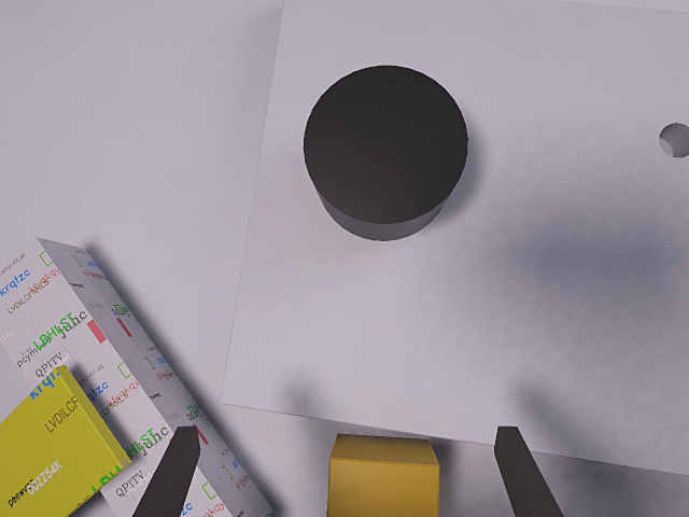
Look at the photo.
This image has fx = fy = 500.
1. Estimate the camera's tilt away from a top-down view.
approx. 8 degrees
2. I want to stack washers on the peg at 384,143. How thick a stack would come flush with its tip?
approx. 0.035 metres
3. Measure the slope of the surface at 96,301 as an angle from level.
approx. 90 degrees
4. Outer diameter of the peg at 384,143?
approx. 0.052 metres
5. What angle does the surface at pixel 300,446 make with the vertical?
approx. 90 degrees
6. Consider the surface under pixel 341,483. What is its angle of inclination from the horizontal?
approx. 0 degrees
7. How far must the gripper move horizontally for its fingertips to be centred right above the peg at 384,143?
approx. 0.085 metres
